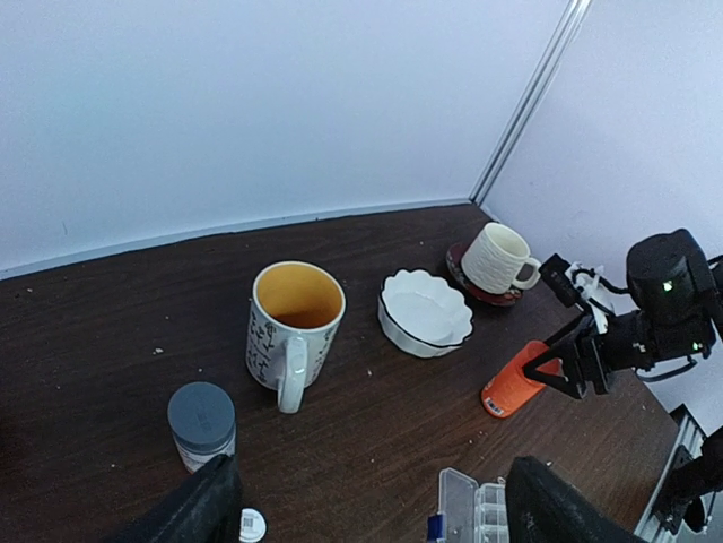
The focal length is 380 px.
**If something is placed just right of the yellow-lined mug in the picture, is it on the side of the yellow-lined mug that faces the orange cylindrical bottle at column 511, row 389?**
Yes

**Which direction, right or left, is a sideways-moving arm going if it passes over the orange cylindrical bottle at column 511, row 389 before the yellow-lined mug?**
Left

